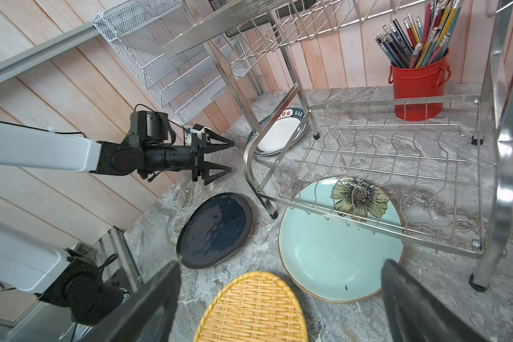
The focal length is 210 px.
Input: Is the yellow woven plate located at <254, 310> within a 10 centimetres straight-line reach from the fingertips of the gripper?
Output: No
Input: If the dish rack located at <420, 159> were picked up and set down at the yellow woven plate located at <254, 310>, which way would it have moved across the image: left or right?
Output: Left
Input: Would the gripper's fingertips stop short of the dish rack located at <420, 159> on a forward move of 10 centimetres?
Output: Yes
